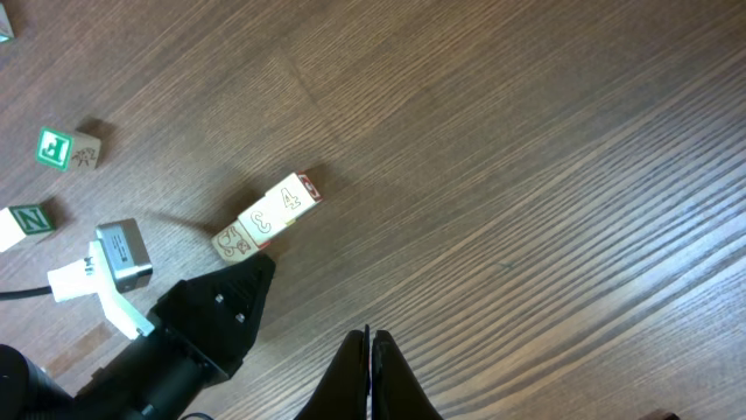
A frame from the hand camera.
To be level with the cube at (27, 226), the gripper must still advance 22 centimetres.
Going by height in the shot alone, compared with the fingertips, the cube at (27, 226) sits higher.
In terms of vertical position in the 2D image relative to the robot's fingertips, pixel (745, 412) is further down.
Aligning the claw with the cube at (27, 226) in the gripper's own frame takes 30 centimetres to the left and 8 centimetres down.
